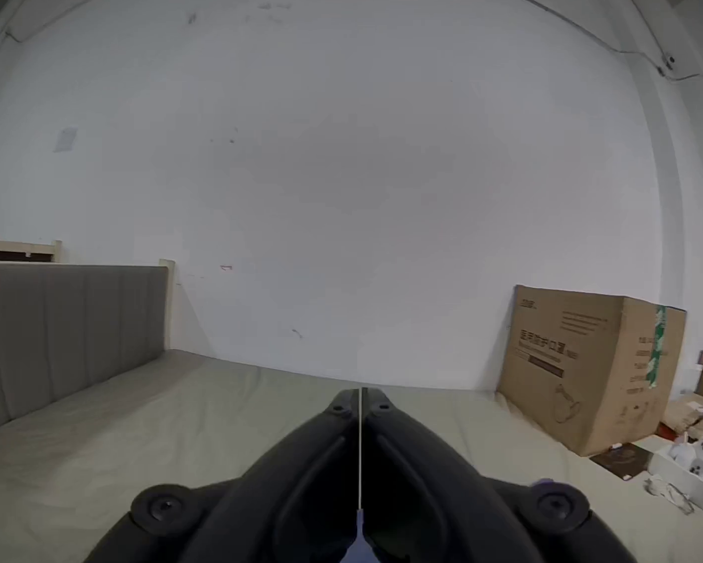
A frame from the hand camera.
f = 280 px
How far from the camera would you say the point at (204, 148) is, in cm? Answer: It's roughly 107.7 cm from the lens.
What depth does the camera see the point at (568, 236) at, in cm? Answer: Approximately 115.6 cm.
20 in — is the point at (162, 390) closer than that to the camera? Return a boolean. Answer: false
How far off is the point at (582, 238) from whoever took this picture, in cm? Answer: The depth is 115.9 cm.
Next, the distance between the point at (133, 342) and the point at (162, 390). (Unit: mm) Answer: Roughly 257 mm.
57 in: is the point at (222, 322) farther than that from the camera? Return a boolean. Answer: false
